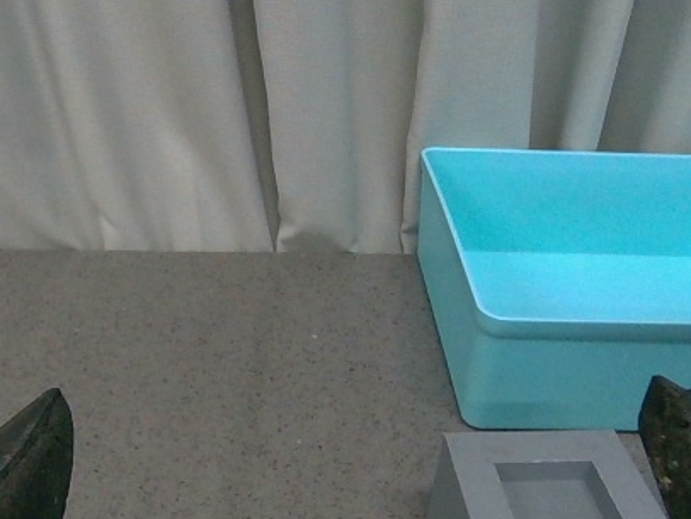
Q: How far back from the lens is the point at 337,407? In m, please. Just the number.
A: 0.471
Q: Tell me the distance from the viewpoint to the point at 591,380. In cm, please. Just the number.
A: 43.6
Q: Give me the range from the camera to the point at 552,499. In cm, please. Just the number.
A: 33.4
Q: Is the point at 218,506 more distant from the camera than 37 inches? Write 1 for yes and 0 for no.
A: 0
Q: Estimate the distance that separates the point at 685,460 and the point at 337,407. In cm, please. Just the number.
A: 39.0
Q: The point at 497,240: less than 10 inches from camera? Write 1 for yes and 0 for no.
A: 0
